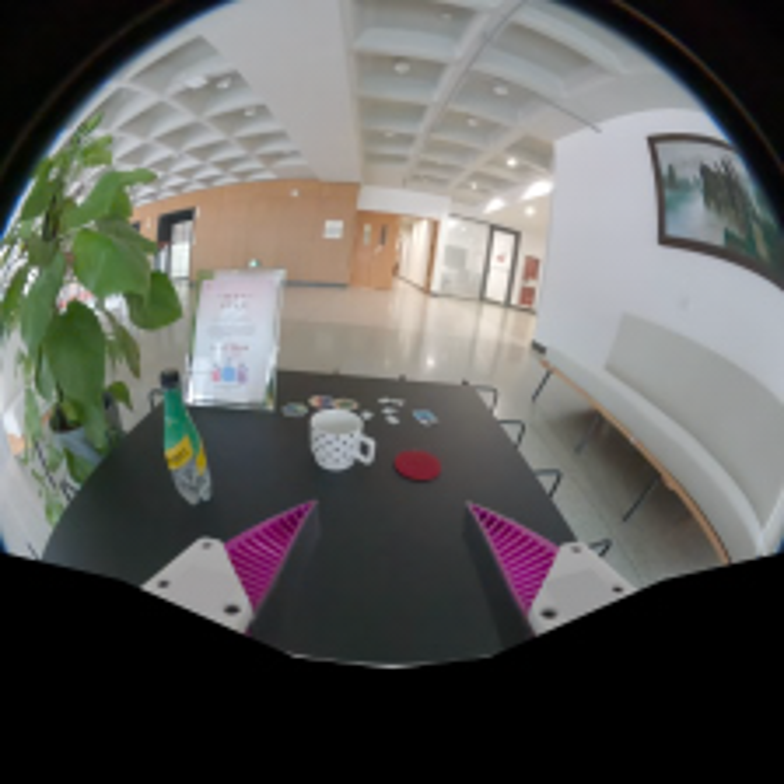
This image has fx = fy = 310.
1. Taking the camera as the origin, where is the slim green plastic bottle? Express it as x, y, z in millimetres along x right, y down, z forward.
(-279, 73, 334)
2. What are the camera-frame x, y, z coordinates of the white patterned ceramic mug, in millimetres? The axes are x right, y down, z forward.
(-89, 78, 489)
